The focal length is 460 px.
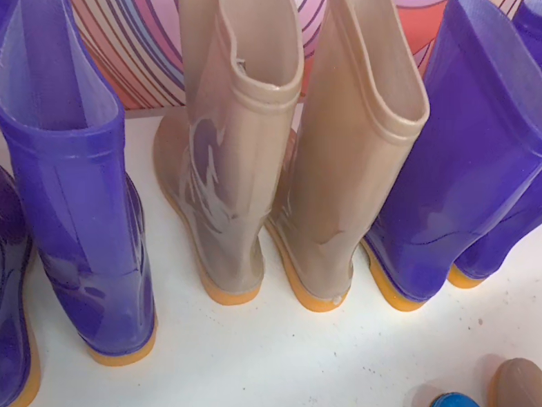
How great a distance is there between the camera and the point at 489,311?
51.5 cm

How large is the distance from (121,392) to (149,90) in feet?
1.216

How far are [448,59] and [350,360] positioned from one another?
28.2 cm

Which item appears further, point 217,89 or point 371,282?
point 371,282

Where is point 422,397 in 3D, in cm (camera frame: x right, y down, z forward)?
(15.5, 18.8, 43.9)

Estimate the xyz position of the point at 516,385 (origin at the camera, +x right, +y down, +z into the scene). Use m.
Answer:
(0.250, 0.173, 0.415)

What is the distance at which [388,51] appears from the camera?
0.315m

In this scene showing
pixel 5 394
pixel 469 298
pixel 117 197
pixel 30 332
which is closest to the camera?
pixel 117 197

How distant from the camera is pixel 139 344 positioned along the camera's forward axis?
41.9cm

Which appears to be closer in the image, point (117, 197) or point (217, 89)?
point (117, 197)

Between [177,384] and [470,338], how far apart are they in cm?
31.7

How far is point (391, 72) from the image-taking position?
30.6cm

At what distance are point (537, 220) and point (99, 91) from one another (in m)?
0.403

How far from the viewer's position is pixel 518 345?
488 millimetres

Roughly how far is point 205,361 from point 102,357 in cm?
8.4

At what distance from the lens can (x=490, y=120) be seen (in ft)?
1.054

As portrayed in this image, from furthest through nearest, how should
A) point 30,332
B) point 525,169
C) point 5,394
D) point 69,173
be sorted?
point 30,332
point 5,394
point 525,169
point 69,173

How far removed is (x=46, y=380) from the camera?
42.4 centimetres

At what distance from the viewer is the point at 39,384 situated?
419mm

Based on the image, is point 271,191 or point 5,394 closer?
point 271,191

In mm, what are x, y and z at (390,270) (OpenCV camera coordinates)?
(133, 69, 494)

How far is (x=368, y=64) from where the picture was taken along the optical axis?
0.963 ft

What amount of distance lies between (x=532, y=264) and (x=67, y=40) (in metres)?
0.562
